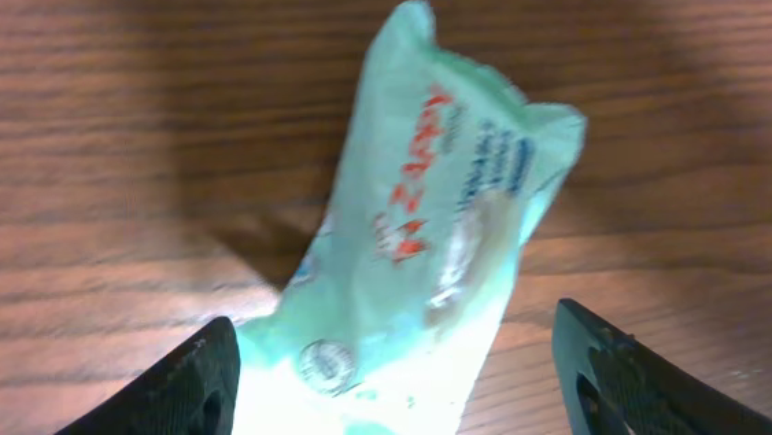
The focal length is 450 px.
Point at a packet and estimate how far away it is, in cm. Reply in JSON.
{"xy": [364, 354], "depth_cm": 10.9}
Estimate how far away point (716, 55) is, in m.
0.171
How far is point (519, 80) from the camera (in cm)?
15.4
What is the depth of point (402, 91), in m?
0.111
